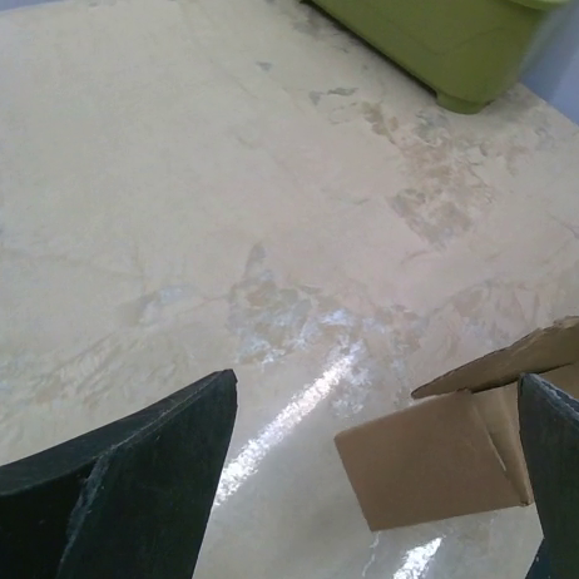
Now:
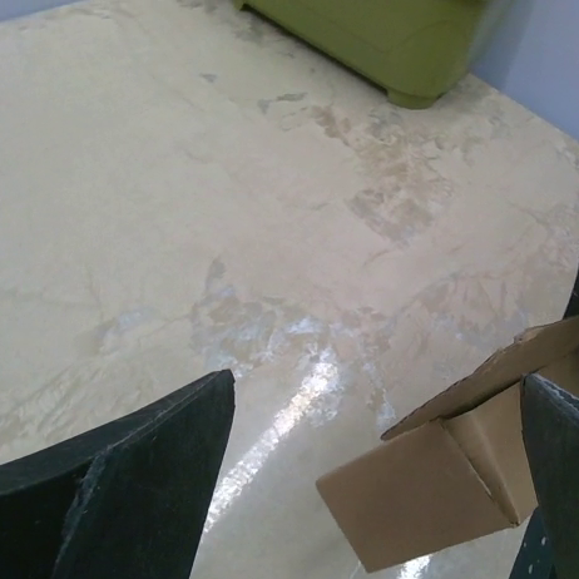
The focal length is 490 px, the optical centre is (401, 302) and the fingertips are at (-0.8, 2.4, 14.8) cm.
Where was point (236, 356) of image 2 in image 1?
[269, 340]
